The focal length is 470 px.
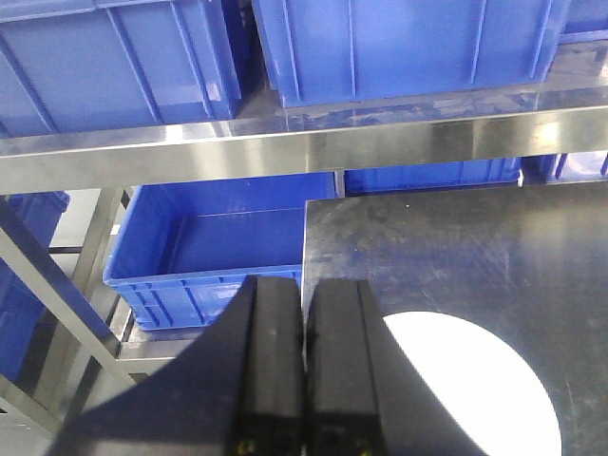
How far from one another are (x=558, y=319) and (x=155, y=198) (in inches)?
33.18

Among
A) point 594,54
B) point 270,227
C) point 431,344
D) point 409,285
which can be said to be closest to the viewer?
point 431,344

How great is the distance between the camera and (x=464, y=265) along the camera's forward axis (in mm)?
476

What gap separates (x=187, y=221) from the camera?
1136 mm

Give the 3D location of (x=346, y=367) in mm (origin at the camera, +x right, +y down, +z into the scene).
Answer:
(10, 29, 83)

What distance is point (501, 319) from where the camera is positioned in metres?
0.43

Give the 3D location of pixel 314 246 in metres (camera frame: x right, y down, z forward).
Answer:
(0.025, 0.046, 0.521)

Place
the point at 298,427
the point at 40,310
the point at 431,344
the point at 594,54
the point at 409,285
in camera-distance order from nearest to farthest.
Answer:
the point at 298,427 → the point at 431,344 → the point at 409,285 → the point at 594,54 → the point at 40,310

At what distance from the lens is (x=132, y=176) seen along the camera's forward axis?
0.55 m

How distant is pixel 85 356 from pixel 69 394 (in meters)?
0.11

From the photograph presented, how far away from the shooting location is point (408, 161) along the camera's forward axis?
20.45 inches

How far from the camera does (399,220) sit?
1.737ft

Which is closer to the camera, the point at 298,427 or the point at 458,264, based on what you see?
the point at 298,427

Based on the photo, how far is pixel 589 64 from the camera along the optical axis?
0.51 metres

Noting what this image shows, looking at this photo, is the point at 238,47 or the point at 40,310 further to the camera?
the point at 40,310

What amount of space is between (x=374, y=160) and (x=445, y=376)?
0.23m

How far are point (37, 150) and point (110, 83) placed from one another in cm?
12.1

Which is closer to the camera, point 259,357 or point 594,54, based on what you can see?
point 259,357

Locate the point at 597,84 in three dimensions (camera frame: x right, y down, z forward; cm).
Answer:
(31.3, -12.4, 48.7)

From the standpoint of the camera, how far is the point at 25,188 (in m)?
0.57

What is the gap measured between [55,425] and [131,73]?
1.10 m

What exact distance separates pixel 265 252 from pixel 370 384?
960 mm

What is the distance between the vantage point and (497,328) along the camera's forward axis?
0.43 m
